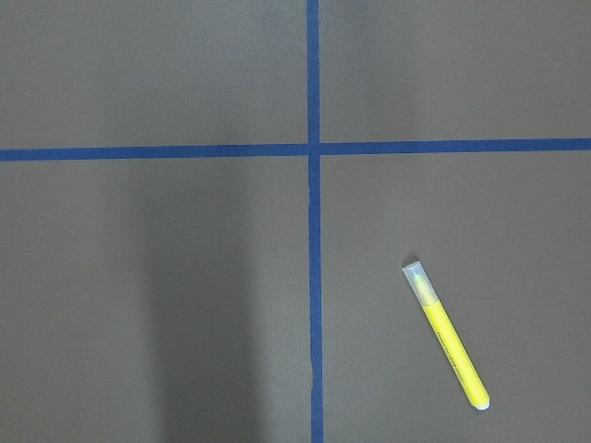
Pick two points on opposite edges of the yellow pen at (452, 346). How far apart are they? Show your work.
Physical span ≈ 13.8 cm
Edge pixels: (409, 260), (484, 409)
Apparent span = √((484 − 409)² + (409 − 260)²) = 167 px
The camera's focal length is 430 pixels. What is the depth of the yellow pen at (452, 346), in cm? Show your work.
Distance from the camera = focal length × physical span / apparent span = 430 × 13.8 / 167 = 35.5 cm
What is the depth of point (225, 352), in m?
0.369
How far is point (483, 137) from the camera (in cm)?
35.9
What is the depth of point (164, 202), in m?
0.366
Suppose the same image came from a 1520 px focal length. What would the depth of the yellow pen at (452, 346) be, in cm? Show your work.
Distance from the camera = focal length × physical span / apparent span = 1520 × 13.8 / 167 = 125.6 cm
